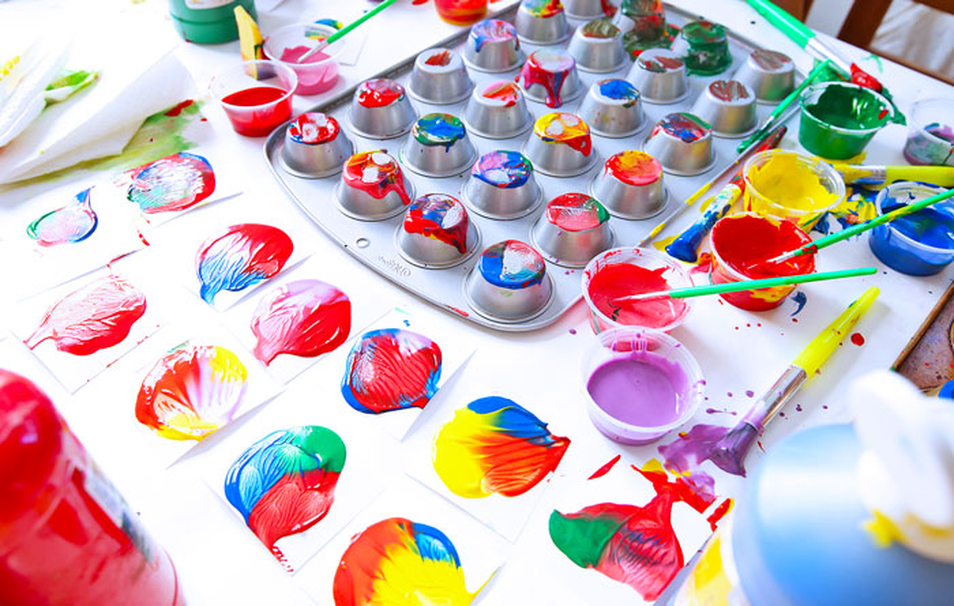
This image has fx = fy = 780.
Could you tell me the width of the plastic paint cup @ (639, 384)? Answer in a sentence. The estimated width of the plastic paint cup @ (639, 384) is 6.4 cm.
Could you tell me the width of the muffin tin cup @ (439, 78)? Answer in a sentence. The estimated width of the muffin tin cup @ (439, 78) is 4.6 cm.
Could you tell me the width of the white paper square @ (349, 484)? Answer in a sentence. The estimated width of the white paper square @ (349, 484) is 8.6 cm.
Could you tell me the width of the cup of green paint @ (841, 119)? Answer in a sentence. The estimated width of the cup of green paint @ (841, 119) is 6.7 cm.
